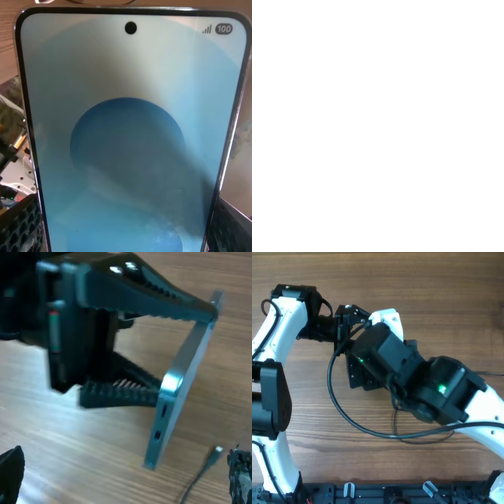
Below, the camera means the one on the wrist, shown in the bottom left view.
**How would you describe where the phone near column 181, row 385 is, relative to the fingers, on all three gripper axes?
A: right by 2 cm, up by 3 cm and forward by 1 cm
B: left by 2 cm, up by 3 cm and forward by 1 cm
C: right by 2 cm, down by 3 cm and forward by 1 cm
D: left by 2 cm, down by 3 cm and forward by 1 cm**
A: right by 2 cm, up by 3 cm and forward by 1 cm

